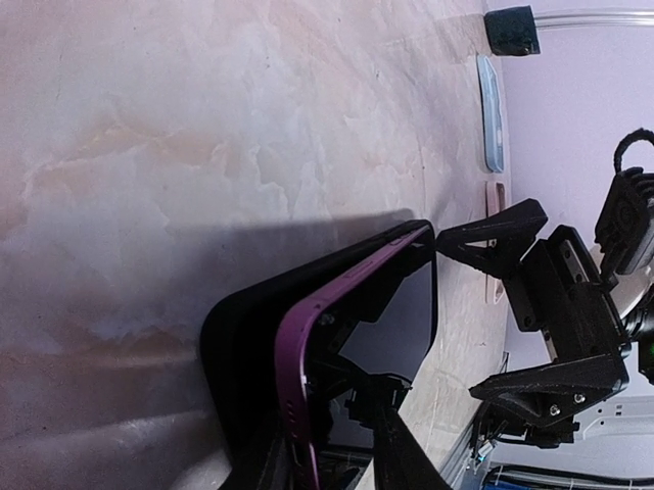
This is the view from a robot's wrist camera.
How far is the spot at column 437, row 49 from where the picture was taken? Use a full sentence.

The estimated depth of the spot at column 437, row 49 from the camera is 0.252 metres.

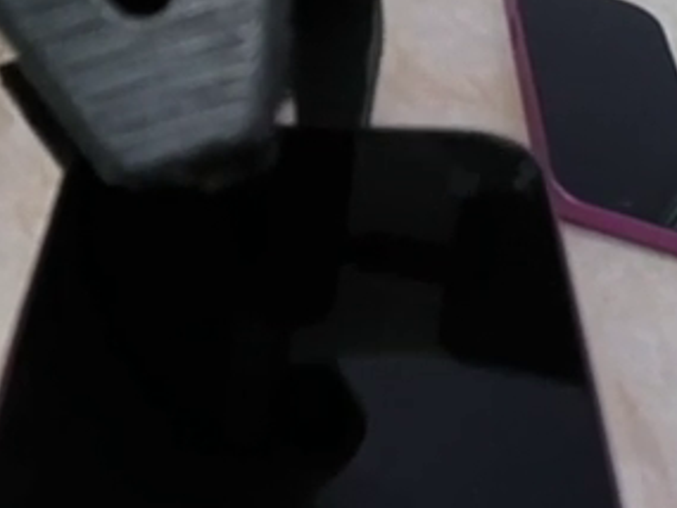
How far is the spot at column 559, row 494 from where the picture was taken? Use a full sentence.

The estimated depth of the spot at column 559, row 494 from the camera is 0.125 metres.

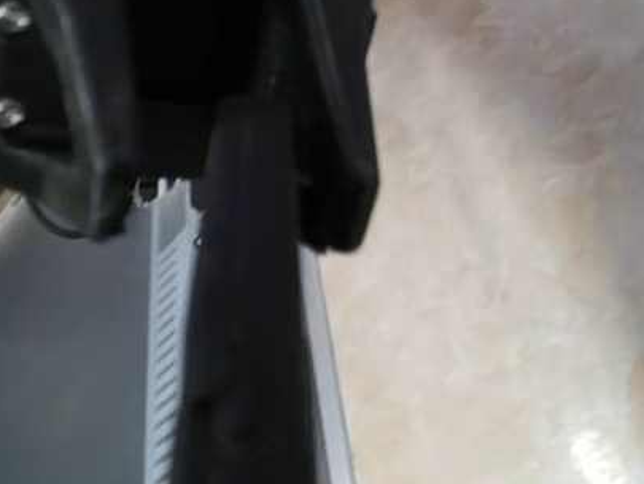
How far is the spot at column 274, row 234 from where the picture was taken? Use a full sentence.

The estimated depth of the spot at column 274, row 234 from the camera is 0.090 metres.

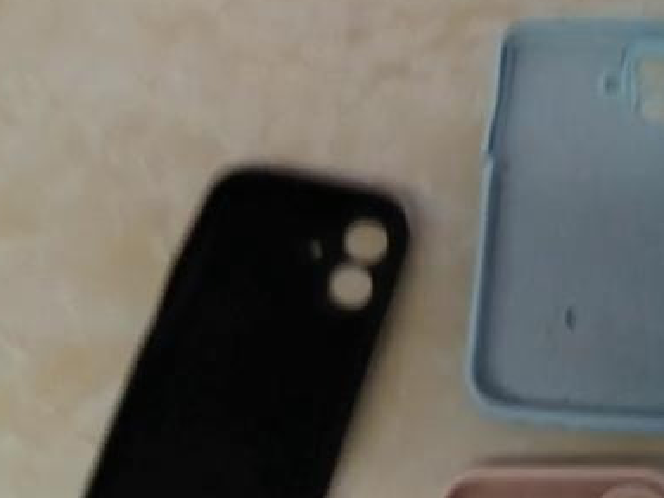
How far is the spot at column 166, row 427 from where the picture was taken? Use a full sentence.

The estimated depth of the spot at column 166, row 427 from the camera is 0.290 metres.

